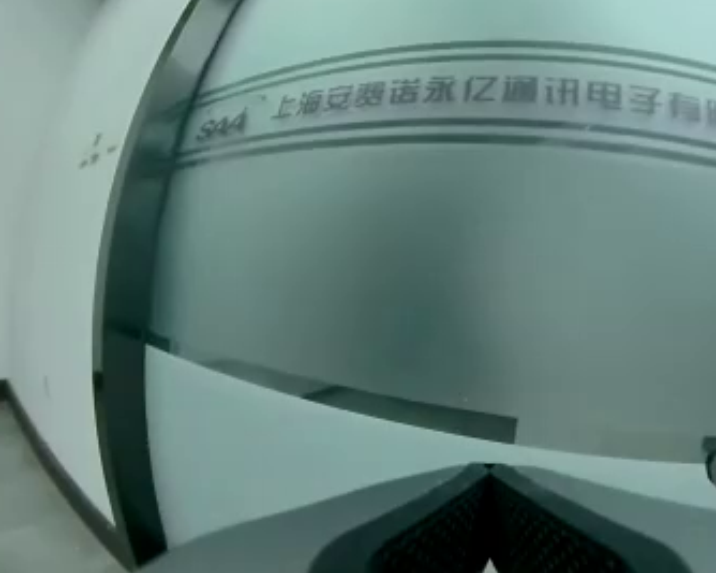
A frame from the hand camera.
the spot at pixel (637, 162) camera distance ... 28.2 centimeters
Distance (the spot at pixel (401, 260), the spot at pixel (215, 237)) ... 36.9 centimeters
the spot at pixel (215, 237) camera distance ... 61.0 centimeters
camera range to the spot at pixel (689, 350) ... 23.7 centimeters
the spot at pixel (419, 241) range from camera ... 41.6 centimeters
